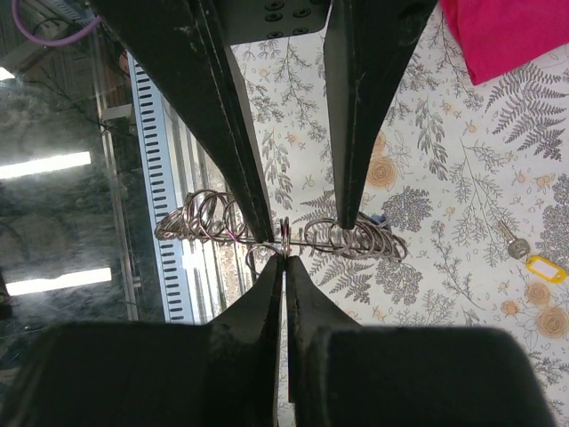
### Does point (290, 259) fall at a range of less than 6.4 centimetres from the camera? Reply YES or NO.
NO

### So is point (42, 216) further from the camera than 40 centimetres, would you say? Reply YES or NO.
YES

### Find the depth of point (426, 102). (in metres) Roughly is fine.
0.44 metres

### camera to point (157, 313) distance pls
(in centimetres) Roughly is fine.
48 centimetres

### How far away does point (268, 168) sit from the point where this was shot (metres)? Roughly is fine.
0.46 metres

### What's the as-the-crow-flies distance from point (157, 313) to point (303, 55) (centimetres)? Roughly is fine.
40 centimetres

